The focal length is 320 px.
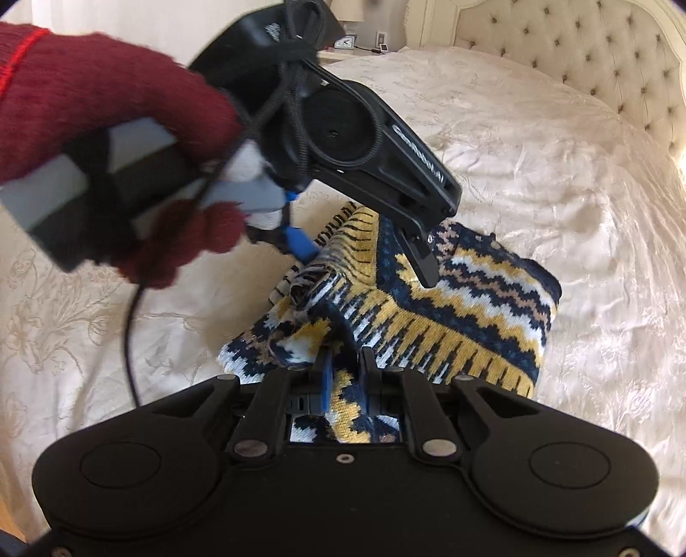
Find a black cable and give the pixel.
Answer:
[128, 342]

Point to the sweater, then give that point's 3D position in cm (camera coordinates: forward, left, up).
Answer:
(450,317), at (21.9, -7.4, -2.6)

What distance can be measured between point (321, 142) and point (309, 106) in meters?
0.02

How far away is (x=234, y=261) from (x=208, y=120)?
7.89 inches

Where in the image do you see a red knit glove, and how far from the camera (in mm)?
(107, 82), 65 mm

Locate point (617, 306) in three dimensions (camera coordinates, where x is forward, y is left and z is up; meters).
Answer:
(0.284, -0.328, -0.031)

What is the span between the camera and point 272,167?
14.7 cm

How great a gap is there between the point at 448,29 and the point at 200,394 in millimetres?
1763

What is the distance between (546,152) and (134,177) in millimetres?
743

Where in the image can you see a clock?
[345,42]

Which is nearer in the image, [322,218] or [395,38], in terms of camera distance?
[322,218]

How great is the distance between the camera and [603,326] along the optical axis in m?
0.27

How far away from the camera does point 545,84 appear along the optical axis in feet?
3.06

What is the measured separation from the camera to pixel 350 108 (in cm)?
13.3

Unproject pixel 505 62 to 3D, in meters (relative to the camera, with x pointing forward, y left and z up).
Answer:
(1.047, -0.705, 0.976)

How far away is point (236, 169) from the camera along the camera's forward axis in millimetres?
119

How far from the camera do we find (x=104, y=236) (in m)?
0.09

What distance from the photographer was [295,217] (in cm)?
33.0

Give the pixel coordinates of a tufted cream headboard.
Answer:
(600, 64)

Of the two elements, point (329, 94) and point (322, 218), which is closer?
point (329, 94)

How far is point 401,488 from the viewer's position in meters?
0.05

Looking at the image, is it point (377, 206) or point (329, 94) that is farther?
point (377, 206)
